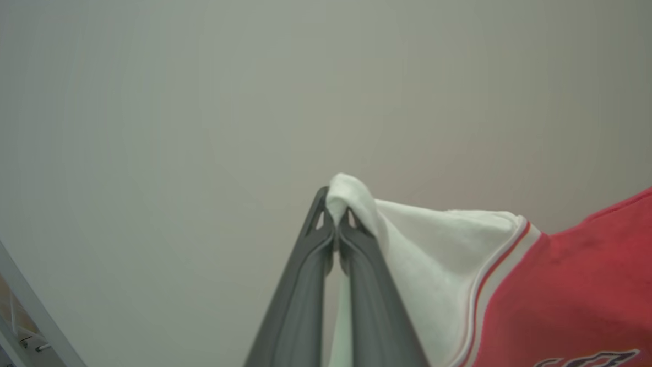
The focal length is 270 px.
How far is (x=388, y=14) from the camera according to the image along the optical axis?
37.0 centimetres

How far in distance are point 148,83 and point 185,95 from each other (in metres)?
0.053

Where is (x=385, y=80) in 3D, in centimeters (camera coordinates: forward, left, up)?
(38.0, -8.5, 14.8)

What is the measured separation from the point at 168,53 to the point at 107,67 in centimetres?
8.8

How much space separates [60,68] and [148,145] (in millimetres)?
164

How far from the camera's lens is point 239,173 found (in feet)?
1.305

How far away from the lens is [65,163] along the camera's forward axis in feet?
1.261

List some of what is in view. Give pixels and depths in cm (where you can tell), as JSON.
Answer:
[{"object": "plain pale wall", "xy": [249, 97], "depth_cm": 37.6}, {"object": "garment", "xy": [579, 279]}]

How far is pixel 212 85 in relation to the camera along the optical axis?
371 millimetres

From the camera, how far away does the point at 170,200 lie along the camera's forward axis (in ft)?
1.295

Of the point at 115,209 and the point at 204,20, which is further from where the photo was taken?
the point at 115,209

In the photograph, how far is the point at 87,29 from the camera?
0.348 m

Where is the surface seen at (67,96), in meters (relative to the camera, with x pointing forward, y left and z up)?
(0.364, 0.367, 0.124)

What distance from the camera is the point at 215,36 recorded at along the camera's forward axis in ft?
1.181

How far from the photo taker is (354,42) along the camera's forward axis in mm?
372

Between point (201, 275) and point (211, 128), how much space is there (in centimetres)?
24.1

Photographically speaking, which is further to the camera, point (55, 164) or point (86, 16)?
point (55, 164)
